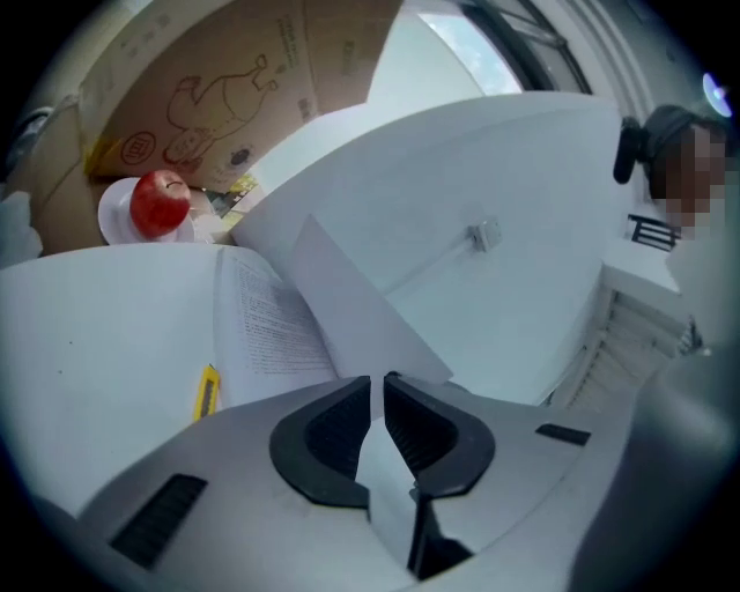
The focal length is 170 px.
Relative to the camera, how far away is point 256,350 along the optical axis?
159mm

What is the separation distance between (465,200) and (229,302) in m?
0.53

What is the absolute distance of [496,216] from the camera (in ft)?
1.33

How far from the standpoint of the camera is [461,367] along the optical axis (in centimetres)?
61.6

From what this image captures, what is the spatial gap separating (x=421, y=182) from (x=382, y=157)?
109 millimetres

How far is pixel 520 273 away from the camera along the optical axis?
1.689 feet

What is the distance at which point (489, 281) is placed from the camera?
0.50 metres

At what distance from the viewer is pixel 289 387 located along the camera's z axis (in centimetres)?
16.5

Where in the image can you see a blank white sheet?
[346,305]

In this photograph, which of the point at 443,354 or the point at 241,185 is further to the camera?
the point at 241,185

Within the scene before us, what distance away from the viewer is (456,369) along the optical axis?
2.009ft

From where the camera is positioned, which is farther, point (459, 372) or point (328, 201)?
point (459, 372)

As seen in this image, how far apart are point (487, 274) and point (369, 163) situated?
1.502 ft

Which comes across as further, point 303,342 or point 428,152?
point 428,152

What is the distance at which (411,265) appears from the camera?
43.7cm

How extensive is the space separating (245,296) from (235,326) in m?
0.05

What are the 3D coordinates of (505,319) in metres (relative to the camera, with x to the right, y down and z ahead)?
(0.515, 0.100, 0.576)

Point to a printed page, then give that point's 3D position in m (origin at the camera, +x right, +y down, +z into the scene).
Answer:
(261, 325), at (-0.135, 0.039, 0.192)

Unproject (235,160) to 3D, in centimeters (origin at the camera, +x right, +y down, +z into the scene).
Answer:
(-28.0, -27.5, 24.9)
